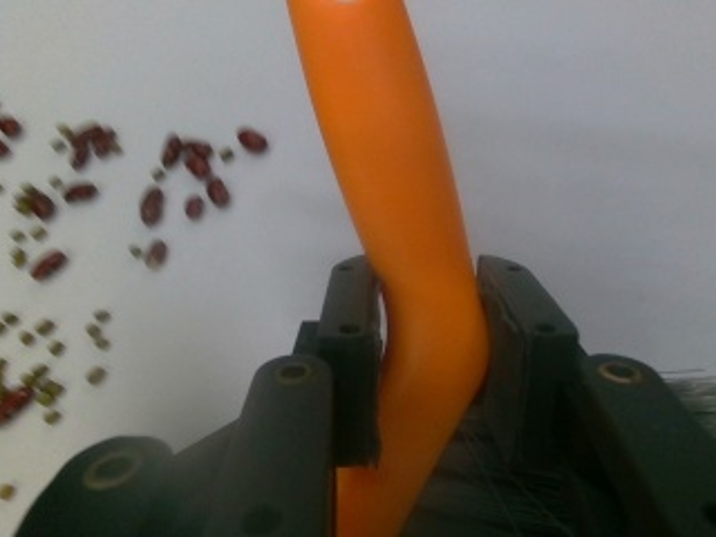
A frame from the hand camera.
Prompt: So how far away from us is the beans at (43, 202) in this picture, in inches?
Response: 8.6in

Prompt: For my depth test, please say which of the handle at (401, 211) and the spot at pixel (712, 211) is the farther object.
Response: the spot at pixel (712, 211)

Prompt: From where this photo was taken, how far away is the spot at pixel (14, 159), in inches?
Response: 9.5in

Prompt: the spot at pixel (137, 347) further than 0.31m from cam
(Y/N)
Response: N

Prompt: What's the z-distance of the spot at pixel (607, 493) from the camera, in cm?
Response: 5.9cm

